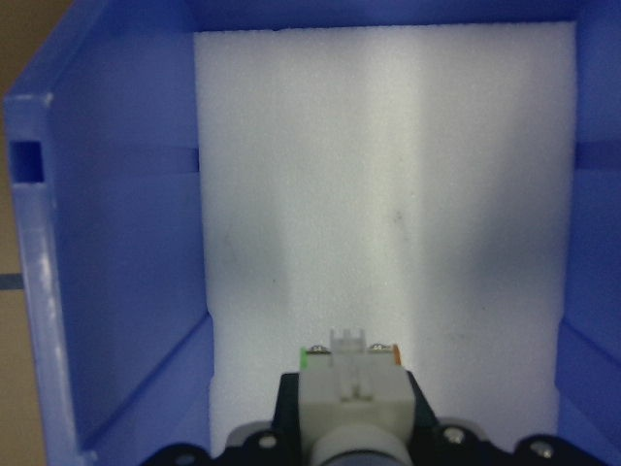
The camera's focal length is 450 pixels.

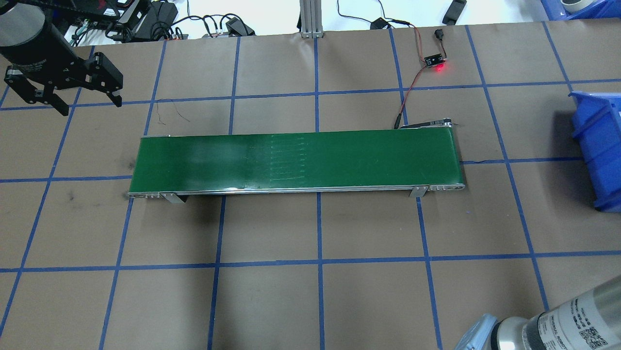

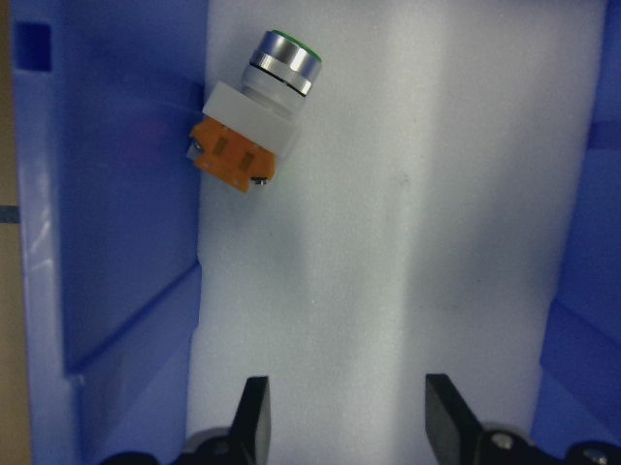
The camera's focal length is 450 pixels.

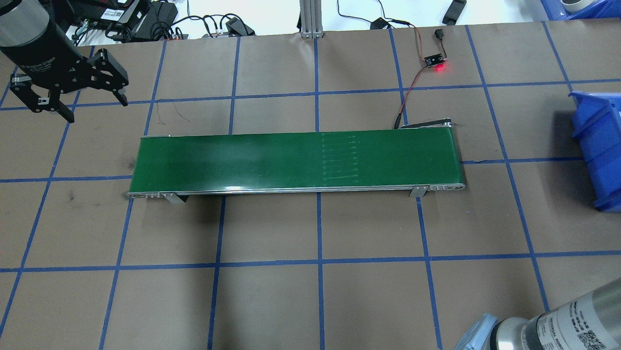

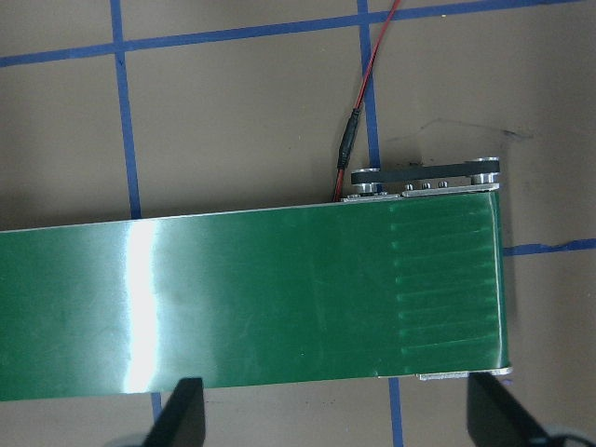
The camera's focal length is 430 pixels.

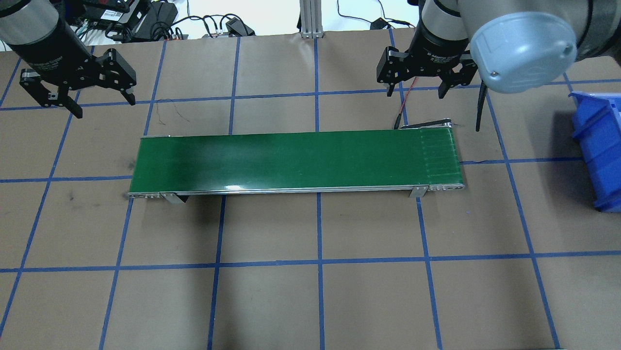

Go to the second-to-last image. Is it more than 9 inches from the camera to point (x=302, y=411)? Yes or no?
yes

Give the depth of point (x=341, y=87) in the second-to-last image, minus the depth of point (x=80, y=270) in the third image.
12 inches

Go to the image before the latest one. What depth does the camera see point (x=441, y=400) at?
17 inches

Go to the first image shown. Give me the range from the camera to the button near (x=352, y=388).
5 inches

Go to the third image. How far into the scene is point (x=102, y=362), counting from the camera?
6 inches

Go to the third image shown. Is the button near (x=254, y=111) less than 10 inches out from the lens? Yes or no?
yes

